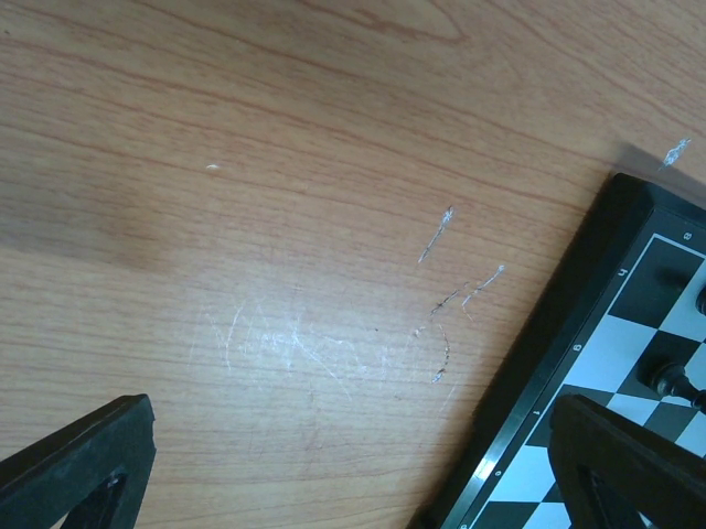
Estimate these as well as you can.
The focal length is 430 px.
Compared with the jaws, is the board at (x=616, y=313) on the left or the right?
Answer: Confirmed: right.
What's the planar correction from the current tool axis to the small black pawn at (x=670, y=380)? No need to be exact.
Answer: Shift 13 centimeters to the right and 4 centimeters down.
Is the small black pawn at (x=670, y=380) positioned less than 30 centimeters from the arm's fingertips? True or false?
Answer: true
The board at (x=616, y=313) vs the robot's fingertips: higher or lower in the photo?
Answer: In the photo, the board at (x=616, y=313) appears higher than the robot's fingertips.
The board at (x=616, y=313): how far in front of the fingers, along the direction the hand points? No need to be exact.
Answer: 7 centimeters along the approach axis.
